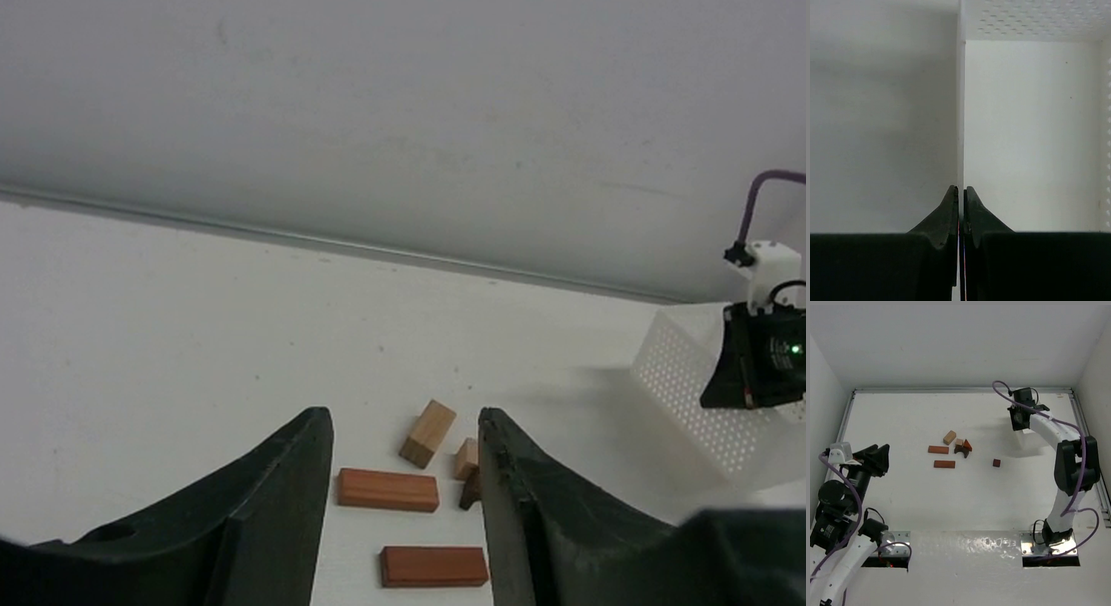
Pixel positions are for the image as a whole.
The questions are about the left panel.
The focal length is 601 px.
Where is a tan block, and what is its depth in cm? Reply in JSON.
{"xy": [428, 433], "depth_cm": 55.7}
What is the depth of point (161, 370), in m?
0.543
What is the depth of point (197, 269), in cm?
65.2
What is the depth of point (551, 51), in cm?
70.2
